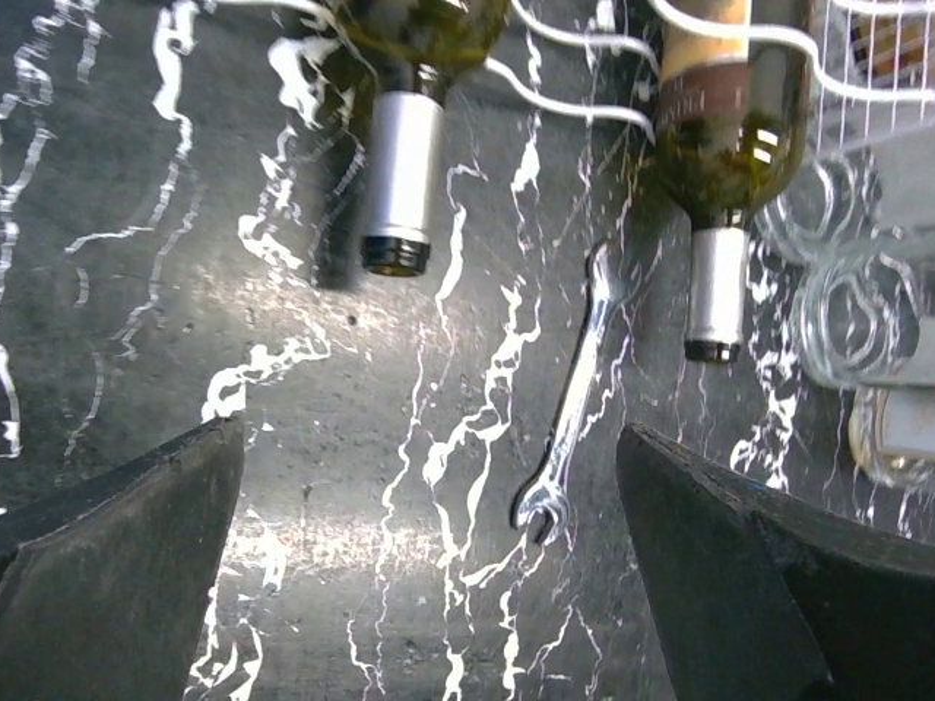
[request] Would telling the robot to swing its gripper leftward in the camera frame send it toward it or away from it, with respect to the wrench at (545,492)? Format: JSON
[reply] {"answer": "away from it"}
[request] Seen from the wrist camera, if the arm fetches the bottle at (734,81) and brings it back to the gripper's starting point, is the trip out a move to the left? Format: JSON
[reply] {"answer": "no"}
[request] If the camera image were flipped horizontally, on which side of the bottle at (734,81) would the wrench at (545,492) appear, right or left? Format: JSON
[reply] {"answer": "right"}
